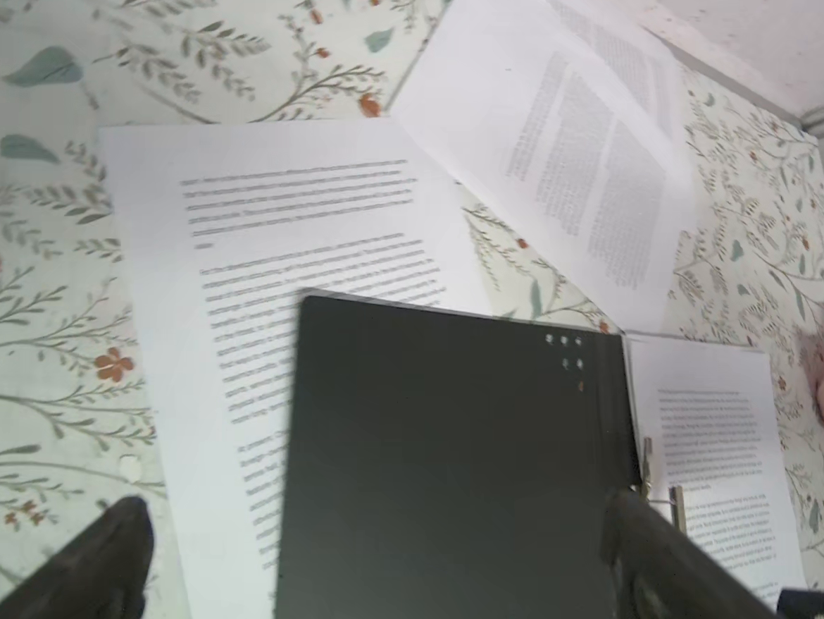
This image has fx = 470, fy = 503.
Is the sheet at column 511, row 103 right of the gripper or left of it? Right, no doubt.
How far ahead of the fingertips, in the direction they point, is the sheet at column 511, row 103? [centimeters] Around 31.9 cm forward.
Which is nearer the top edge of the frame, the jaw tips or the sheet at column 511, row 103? The sheet at column 511, row 103 is nearer the top of the frame than the jaw tips.
